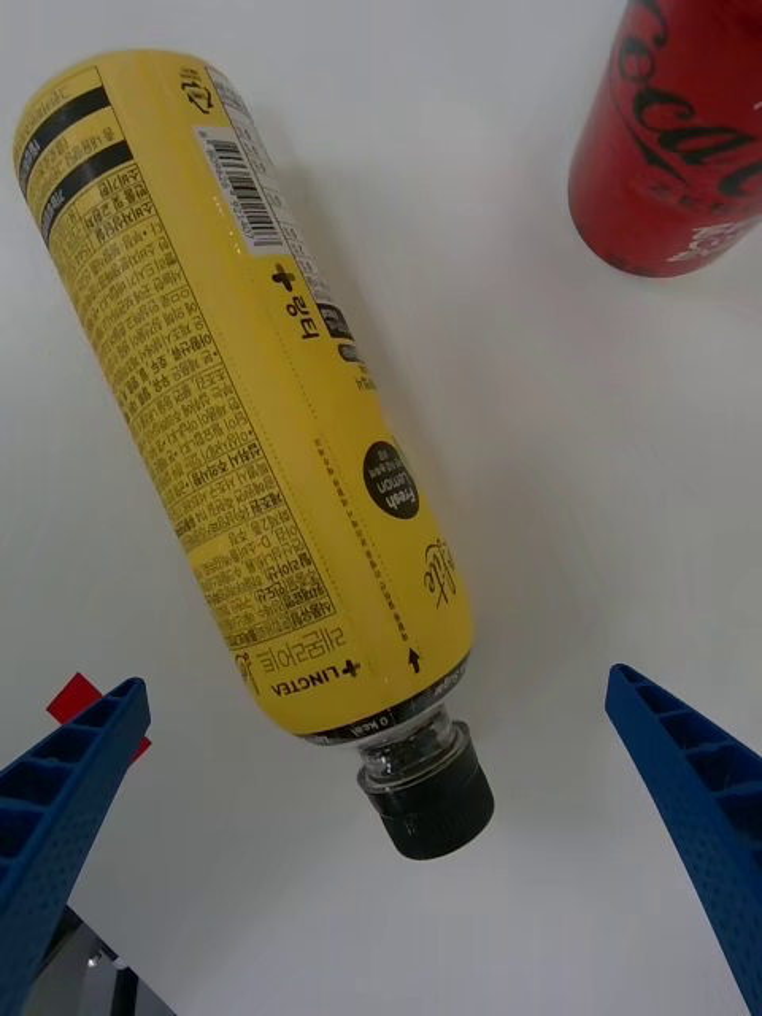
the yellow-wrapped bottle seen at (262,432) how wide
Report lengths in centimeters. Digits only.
5.6
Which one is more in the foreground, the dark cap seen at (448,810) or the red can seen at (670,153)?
red can
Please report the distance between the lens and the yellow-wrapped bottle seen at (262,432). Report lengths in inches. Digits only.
5.3
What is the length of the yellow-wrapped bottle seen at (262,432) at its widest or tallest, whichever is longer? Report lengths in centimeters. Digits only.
20.2
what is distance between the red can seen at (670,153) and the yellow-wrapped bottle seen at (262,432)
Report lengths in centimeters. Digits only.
9.9
